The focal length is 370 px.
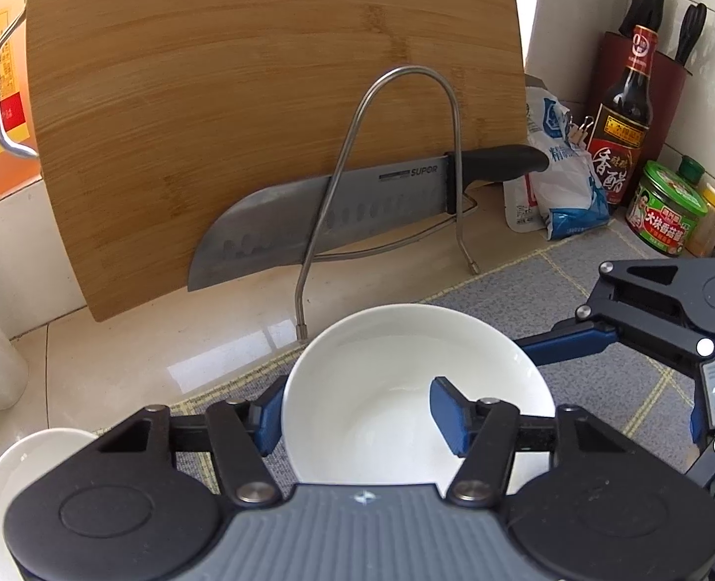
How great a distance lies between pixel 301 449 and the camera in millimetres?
126

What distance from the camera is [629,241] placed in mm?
338

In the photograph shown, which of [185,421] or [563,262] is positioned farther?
[563,262]

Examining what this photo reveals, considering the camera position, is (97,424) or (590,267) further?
(590,267)

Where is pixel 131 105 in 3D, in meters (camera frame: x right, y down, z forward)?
(-0.101, -0.083, 0.126)

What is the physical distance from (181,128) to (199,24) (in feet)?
0.174

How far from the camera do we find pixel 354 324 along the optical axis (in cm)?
16.5

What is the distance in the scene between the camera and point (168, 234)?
0.159m

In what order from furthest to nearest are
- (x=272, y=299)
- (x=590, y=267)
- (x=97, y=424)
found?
1. (x=590, y=267)
2. (x=272, y=299)
3. (x=97, y=424)

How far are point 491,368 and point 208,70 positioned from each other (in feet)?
0.641

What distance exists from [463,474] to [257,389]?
15.1 centimetres

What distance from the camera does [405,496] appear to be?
55 mm

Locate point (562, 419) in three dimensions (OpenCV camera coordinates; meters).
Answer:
(0.057, 0.035, 0.086)

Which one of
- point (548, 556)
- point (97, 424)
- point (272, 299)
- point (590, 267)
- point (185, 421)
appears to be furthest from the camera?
point (590, 267)

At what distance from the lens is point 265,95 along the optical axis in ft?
0.525

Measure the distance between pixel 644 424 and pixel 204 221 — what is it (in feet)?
0.968

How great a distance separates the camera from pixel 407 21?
0.186 meters

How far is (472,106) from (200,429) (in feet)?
0.869

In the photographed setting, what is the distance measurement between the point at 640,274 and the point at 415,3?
0.208 meters

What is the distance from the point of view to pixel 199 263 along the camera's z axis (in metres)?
0.169

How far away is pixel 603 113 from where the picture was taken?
0.316 meters

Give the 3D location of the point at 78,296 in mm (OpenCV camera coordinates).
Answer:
(-210, 4, 219)
